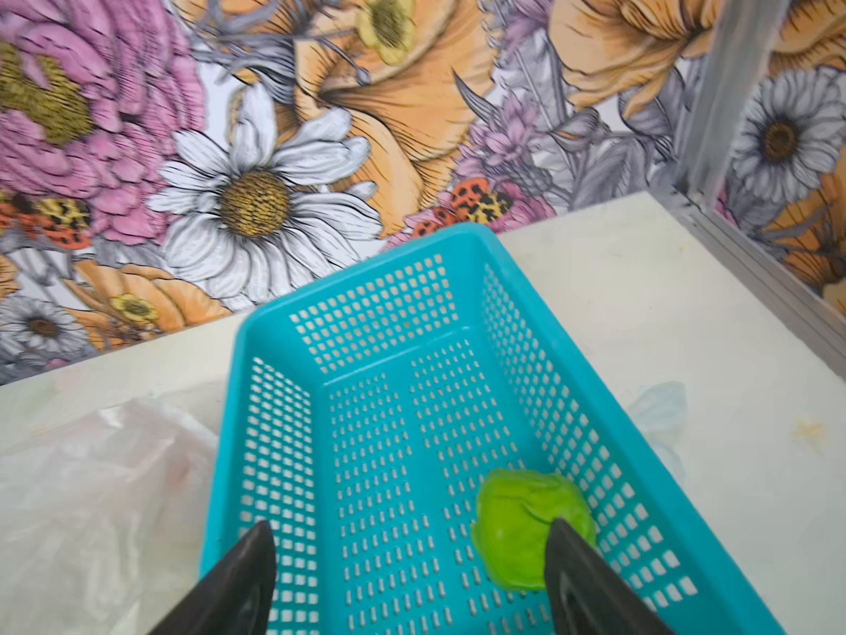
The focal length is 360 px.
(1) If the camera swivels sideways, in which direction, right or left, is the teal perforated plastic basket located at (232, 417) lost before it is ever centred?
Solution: right
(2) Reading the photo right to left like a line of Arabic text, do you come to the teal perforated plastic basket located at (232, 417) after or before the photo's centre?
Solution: after
